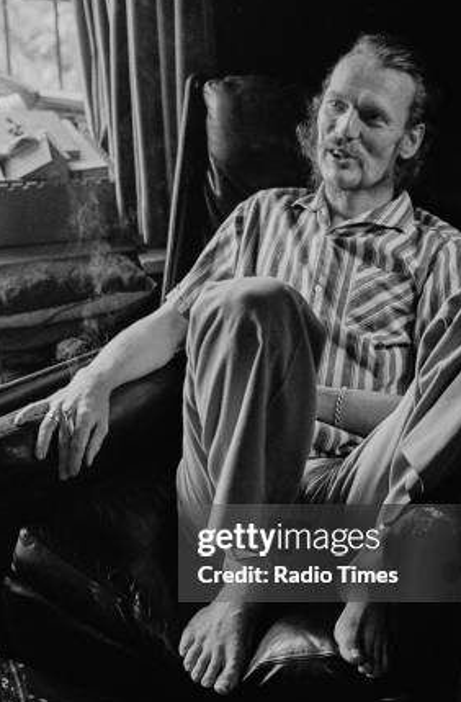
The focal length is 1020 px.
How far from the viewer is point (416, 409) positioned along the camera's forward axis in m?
1.37

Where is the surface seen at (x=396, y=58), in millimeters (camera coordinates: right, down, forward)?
(277, -488, 1716)

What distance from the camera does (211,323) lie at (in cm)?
147

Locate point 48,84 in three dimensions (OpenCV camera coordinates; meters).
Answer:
(-0.49, -0.71, 2.78)

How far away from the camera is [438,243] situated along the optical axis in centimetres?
166

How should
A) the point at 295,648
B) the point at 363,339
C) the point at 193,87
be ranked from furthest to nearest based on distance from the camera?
the point at 193,87, the point at 363,339, the point at 295,648

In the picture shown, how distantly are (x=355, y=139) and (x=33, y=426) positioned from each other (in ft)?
2.26

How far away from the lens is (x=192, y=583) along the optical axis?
150 cm

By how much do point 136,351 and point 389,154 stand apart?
0.53 metres

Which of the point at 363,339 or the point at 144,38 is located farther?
the point at 144,38

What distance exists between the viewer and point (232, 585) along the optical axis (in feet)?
4.84

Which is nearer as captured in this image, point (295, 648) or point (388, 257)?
point (295, 648)

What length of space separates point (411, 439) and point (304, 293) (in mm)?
403

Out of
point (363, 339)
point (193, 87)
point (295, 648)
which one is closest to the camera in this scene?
point (295, 648)

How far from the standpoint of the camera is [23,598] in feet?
5.05

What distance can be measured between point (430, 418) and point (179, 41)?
1085 mm

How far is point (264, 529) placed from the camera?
149cm

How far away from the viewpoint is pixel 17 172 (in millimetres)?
2182

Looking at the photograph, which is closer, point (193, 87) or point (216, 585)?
point (216, 585)

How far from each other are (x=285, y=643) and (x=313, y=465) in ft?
0.94

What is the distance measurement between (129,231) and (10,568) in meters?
0.95

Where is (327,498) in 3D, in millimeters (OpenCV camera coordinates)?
(144, 217, 1498)

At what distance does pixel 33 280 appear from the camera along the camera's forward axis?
2.13 metres
